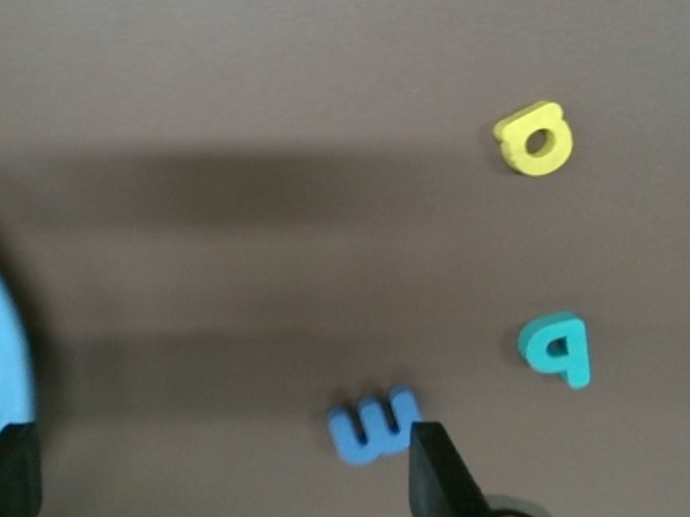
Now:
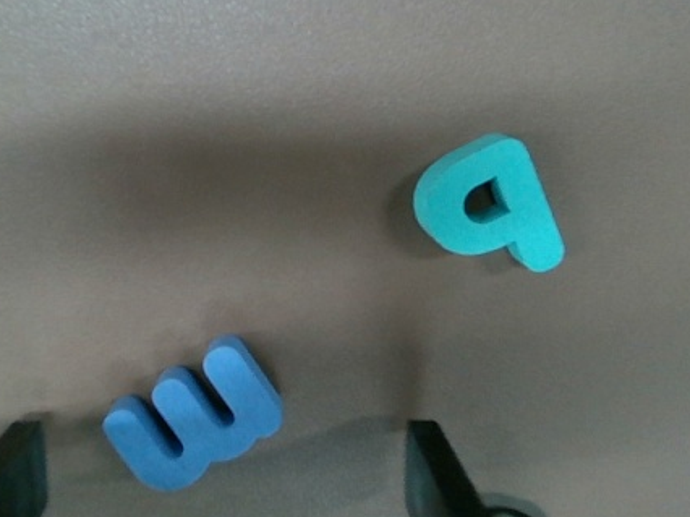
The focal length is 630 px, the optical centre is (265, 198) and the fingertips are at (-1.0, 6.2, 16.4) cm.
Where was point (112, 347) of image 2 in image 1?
[336, 379]
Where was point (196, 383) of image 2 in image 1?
[384, 409]
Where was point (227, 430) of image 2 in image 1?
[394, 436]
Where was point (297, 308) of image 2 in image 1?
[443, 379]
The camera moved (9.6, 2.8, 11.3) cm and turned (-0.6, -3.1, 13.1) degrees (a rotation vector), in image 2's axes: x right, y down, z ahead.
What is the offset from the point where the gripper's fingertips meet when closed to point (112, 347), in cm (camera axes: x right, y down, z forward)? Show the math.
Same point in image 1: (336, 379)
Lens distortion: small
Corrected for the turn = (336, 379) rotated by (0.6, 3.1, -13.1) degrees = (409, 349)
Shift in x = 409 − 112 = 297 px
Pixels from centre = 409 − 265 = 144 px
Depth = (focal length × move right − pixels from centre × move ahead) / shift = (630 × 9.6 − 144 × 11.3) / 297 = (6048 − 1627.2) / 297 = 4420.8 / 297 = 14.9 cm
Right of the camera = (x − centre x) × depth / focal length = (112 − 265) × 14.9 / 630 = -3.6 cm
Down from the camera = (y − centre y) × depth / focal length = (347 − 198) × 14.9 / 630 = 3.5 cm
From the fingertips = (right, down, depth) − fingertips = (-3.6, 3.5, 14.9) − (-1.0, 6.2, 16.4) = (-2.6, -2.7, -1.5) cm
Between the fingers? no
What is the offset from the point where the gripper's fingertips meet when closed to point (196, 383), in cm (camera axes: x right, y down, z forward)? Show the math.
Same point in image 1: (384, 409)
Lens distortion: small
Corrected for the turn = (384, 409) rotated by (0.6, 3.1, -13.1) degrees = (464, 368)
Shift in x = 464 − 196 = 268 px
Pixels from centre = 464 − 265 = 199 px
Depth = (focal length × move right − pixels from centre × move ahead) / shift = (630 × 9.6 − 199 × 11.3) / 268 = (6048 − 2248.7) / 268 = 3799.3 / 268 = 14.2 cm
Right of the camera = (x − centre x) × depth / focal length = (196 − 265) × 14.2 / 630 = -1.6 cm
Down from the camera = (y − centre y) × depth / focal length = (383 − 198) × 14.2 / 630 = 4.2 cm
From the fingertips = (right, down, depth) − fingertips = (-1.6, 4.2, 14.2) − (-1.0, 6.2, 16.4) = (-0.6, -2.0, -2.2) cm
Between the fingers? no
